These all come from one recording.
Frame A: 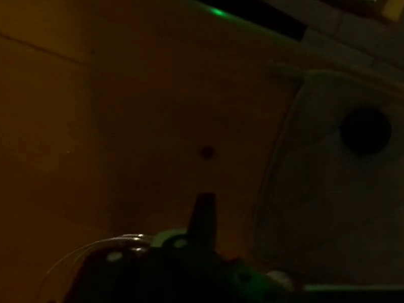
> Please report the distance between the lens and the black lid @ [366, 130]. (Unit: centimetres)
Approx. 35.1 cm.
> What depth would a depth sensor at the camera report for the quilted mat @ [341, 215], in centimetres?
Approx. 37.7 cm.
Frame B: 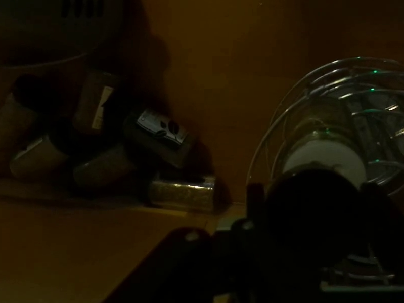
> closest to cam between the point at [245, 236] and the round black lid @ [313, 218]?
The point at [245, 236].
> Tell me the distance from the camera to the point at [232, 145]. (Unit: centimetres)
Approx. 43.0 cm.
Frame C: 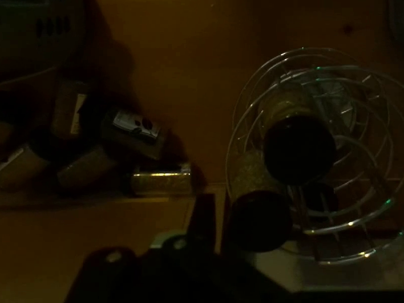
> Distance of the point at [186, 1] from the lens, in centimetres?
Approx. 42.2 cm.
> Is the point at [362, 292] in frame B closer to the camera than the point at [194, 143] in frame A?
Yep.
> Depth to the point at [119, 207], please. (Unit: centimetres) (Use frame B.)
Approx. 44.8 cm.
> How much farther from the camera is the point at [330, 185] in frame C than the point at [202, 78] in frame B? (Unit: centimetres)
6.9 cm.
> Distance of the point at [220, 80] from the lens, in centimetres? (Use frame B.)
Approx. 40.7 cm.
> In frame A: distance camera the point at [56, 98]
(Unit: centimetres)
Approx. 36.9 cm.
